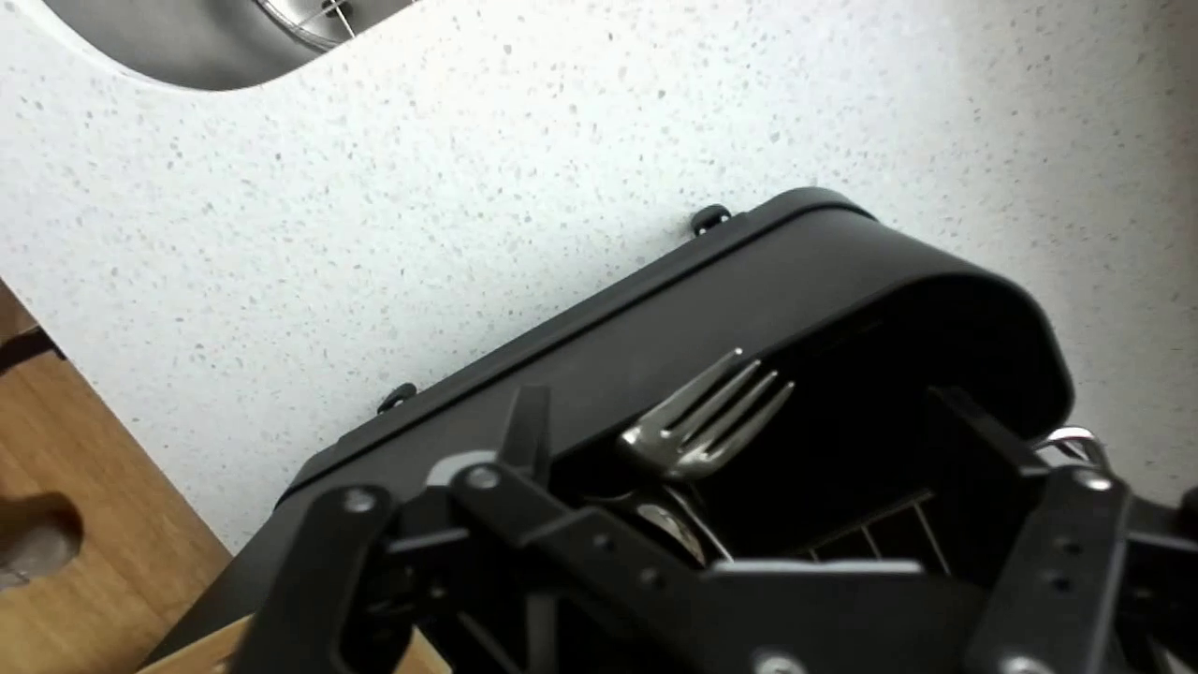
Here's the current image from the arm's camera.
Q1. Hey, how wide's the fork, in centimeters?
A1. 2.3

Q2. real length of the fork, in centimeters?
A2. 4.2

